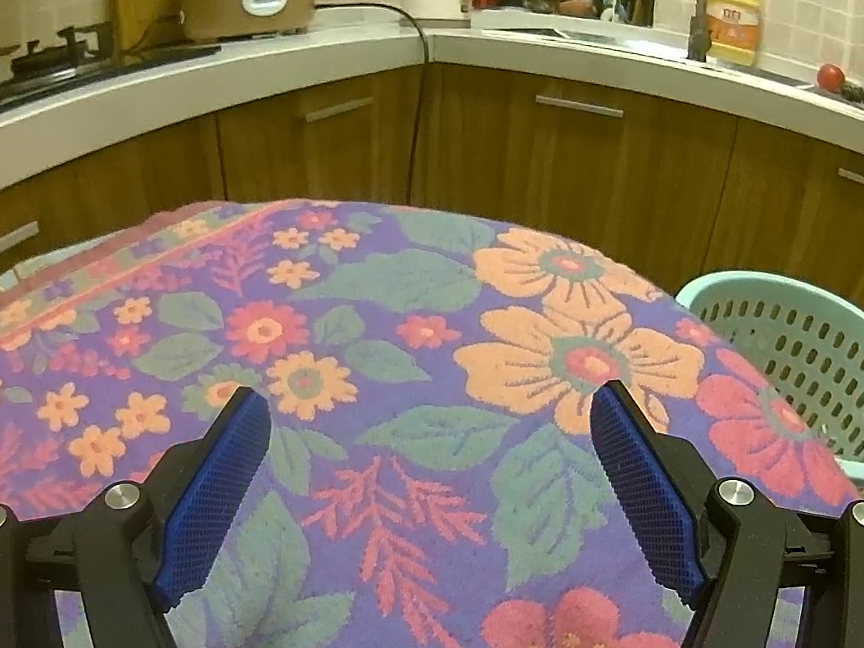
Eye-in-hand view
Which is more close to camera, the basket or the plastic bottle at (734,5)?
the basket
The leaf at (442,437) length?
60 millimeters
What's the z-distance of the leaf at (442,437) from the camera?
202 millimeters
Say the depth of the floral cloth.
145 millimeters
